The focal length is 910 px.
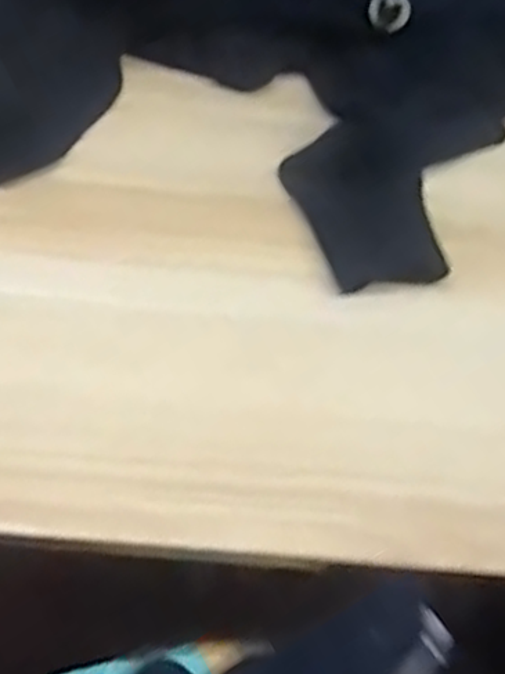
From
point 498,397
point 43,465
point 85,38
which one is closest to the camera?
point 43,465

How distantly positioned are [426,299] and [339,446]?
4.50 inches

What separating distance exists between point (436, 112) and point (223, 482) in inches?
11.97

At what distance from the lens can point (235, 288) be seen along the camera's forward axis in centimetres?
54.3

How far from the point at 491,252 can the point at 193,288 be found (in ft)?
0.639

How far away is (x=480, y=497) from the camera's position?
49.8cm

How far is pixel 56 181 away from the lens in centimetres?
56.2

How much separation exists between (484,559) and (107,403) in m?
0.204

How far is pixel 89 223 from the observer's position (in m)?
0.551

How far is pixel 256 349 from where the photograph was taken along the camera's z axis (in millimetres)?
525

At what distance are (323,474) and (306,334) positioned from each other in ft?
0.278

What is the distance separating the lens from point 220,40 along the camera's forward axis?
24.09 inches

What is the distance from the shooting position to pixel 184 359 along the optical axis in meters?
0.511

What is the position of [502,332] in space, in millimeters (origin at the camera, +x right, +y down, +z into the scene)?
(147, -4, 558)

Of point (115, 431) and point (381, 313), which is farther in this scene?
point (381, 313)

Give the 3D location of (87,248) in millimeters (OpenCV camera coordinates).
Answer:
(-99, -53, 540)

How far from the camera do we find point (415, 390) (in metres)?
0.528

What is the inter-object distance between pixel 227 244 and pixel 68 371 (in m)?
0.129

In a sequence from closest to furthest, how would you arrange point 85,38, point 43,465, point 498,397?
1. point 43,465
2. point 498,397
3. point 85,38

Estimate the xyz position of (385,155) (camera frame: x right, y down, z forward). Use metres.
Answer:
(0.085, -0.116, 0.579)

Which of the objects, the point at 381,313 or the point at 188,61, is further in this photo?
the point at 188,61

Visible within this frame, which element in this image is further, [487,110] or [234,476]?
[487,110]

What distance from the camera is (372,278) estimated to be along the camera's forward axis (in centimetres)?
54.9
